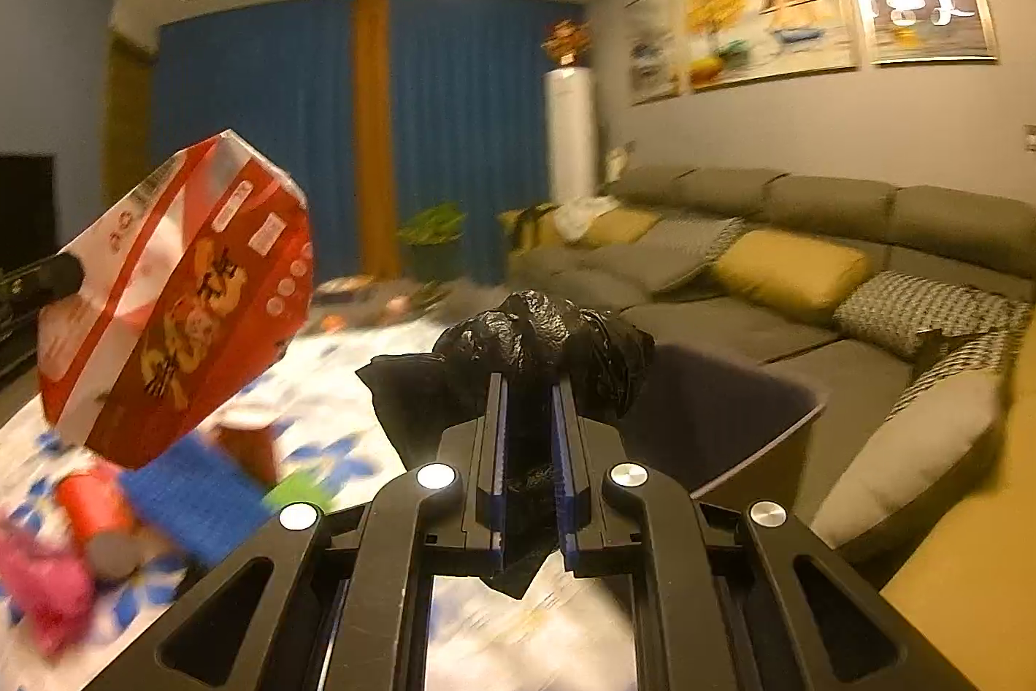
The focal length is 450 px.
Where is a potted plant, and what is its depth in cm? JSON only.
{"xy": [431, 236], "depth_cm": 151.1}
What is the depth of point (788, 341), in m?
1.236
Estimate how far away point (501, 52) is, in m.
3.296
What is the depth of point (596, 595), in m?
0.222
